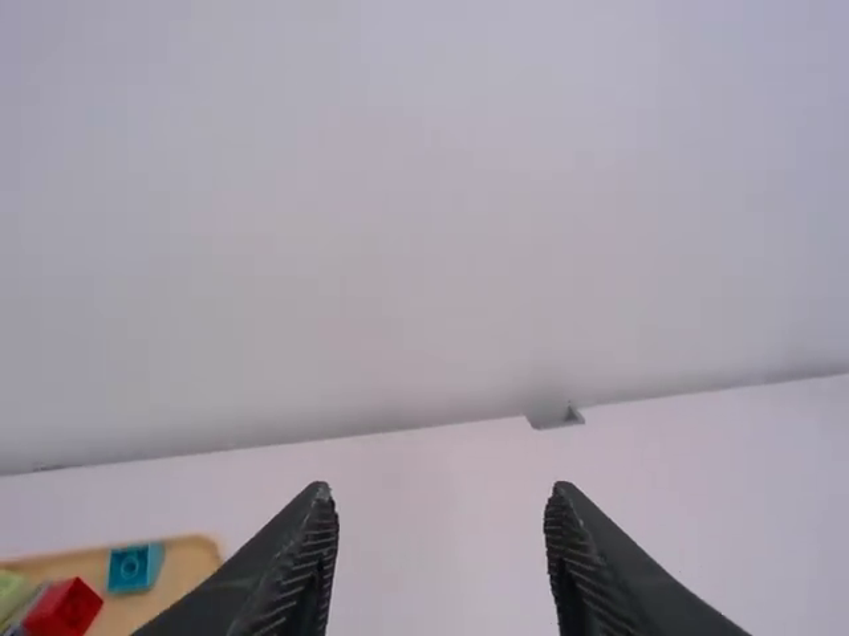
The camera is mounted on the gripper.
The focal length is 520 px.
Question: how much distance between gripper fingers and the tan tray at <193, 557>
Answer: 0.442 m

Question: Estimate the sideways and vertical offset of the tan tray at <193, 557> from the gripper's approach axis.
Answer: left: 0.211 m, down: 0.306 m

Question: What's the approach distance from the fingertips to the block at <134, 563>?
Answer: 0.221 m

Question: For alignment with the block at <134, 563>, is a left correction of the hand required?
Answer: yes

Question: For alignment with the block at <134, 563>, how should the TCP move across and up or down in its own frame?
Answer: left: 0.248 m, down: 0.291 m

